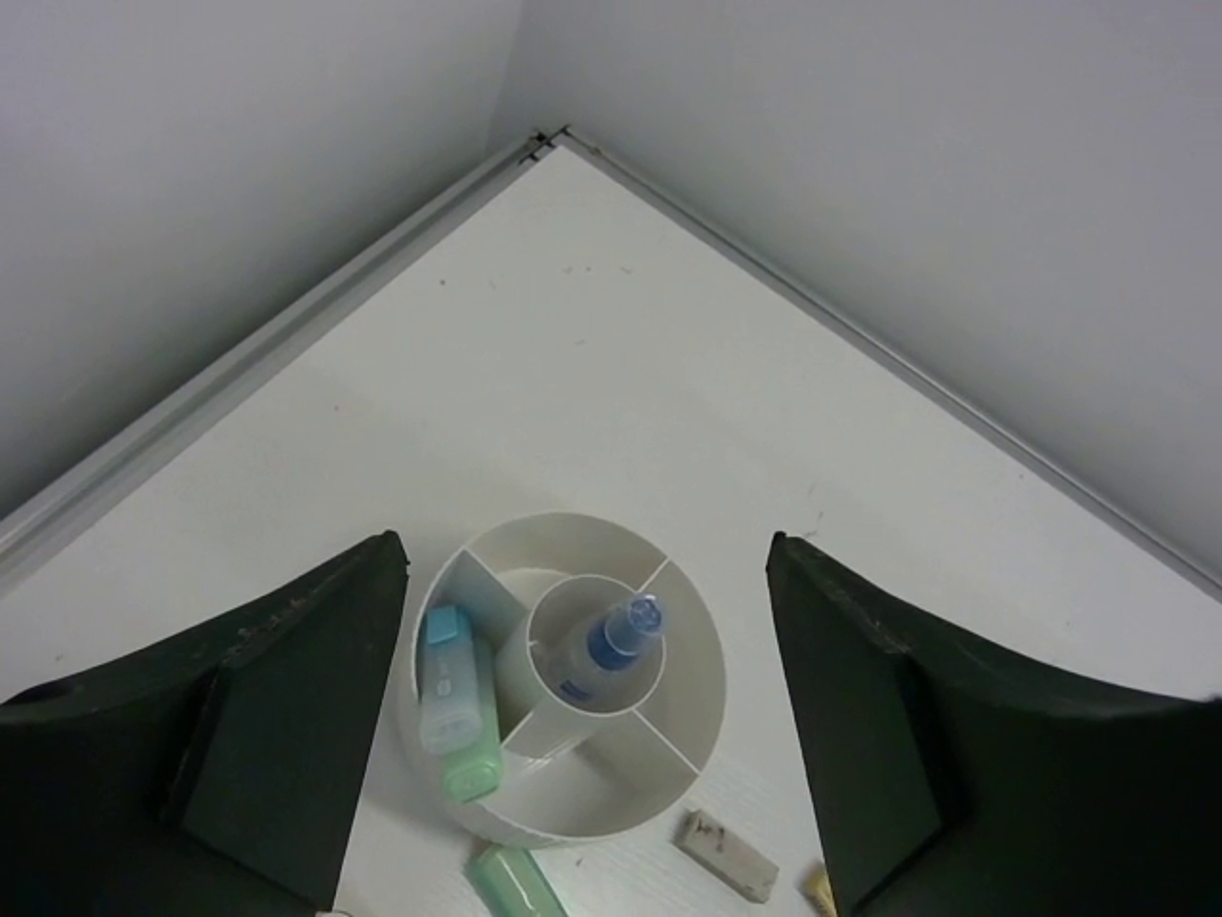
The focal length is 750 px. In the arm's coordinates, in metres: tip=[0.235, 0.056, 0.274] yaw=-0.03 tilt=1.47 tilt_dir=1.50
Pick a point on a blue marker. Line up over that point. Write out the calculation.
Blue marker: at (447, 673)
Going straight down, the gripper lands at: (438, 741)
Error right in the image ≈ 0.003 m
Error up in the image ≈ 0.031 m
Image right, in the arm's axes = (cos(yaw), sin(yaw)) = (cos(-0.03), sin(-0.03)) = (1.000, -0.030)
Image up, in the arm's axes = (-sin(yaw), cos(yaw)) = (0.030, 1.000)
Move = error right * image right + error up * image up = 0.003 * (1.000, -0.030) + 0.031 * (0.030, 1.000) = (0.004, 0.031) m
New position = tip + move = (0.235, 0.056) + (0.004, 0.031) = (0.239, 0.087) m
Length of the move = sqrt(0.004^2 + 0.031^2) = 0.031 m
Lined up before the move (within 0.02 m)? 0.031 >= 0.02, so no
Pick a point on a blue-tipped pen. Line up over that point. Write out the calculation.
Blue-tipped pen: at (615, 639)
Going straight down, the gripper lands at: (438, 741)
Error right in the image ≈ 0.061 m
Error up in the image ≈ 0.038 m
Image right, in the arm's axes = (cos(yaw), sin(yaw)) = (cos(-0.03), sin(-0.03)) = (1.000, -0.030)
Image up, in the arm's axes = (-sin(yaw), cos(yaw)) = (0.030, 1.000)
Move = error right * image right + error up * image up = 0.061 * (1.000, -0.030) + 0.038 * (0.030, 1.000) = (0.062, 0.036) m
New position = tip + move = (0.235, 0.056) + (0.062, 0.036) = (0.297, 0.092) m
Length of the move = sqrt(0.062^2 + 0.036^2) = 0.072 m
Lined up before the move (within 0.02 m)? 0.072 >= 0.02, so no
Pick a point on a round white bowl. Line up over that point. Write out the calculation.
Round white bowl: at (697, 660)
Going straight down, the gripper lands at: (438, 741)
Error right in the image ≈ 0.124 m
Error up in the image ≈ 0.054 m
Image right, in the arm's axes = (cos(yaw), sin(yaw)) = (cos(-0.03), sin(-0.03)) = (1.000, -0.030)
Image up, in the arm's axes = (-sin(yaw), cos(yaw)) = (0.030, 1.000)
Move = error right * image right + error up * image up = 0.124 * (1.000, -0.030) + 0.054 * (0.030, 1.000) = (0.126, 0.050) m
New position = tip + move = (0.235, 0.056) + (0.126, 0.050) = (0.361, 0.106) m
Length of the move = sqrt(0.126^2 + 0.050^2) = 0.136 m
Lined up before the move (within 0.02 m)? 0.136 >= 0.02, so no
